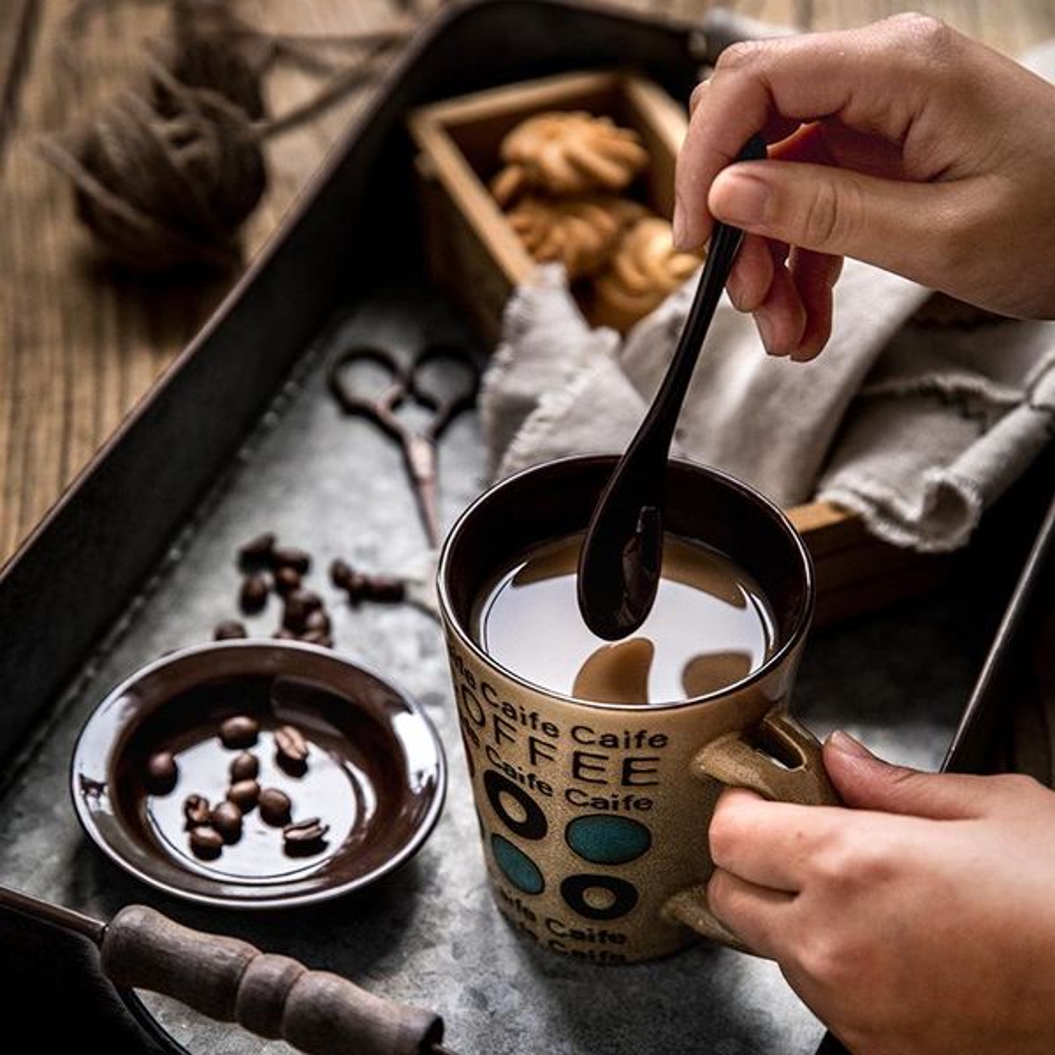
* **the brown ceramic saucer at pixel (334, 785) range from camera:** 25.1 in
* **range to the beige folded cloth at pixel (788, 414):** 27.5 in
* **the ceramic coffee mug at pixel (619, 762) camera depth:** 21.4 in
* **nearest pick (the wooden box at pixel (503, 268), the dark ceramic spoon at pixel (646, 465)):** the dark ceramic spoon
* **d_depth(pixel (48, 248), pixel (94, 514)):** 7.6 in
